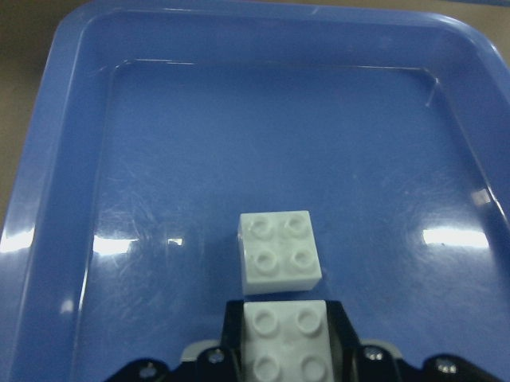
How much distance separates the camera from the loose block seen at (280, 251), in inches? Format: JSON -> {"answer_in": 6.3}
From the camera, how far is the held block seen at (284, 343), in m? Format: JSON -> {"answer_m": 0.143}
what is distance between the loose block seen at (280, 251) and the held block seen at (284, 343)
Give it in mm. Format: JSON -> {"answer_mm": 37}
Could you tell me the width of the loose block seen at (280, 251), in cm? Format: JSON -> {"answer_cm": 3.3}
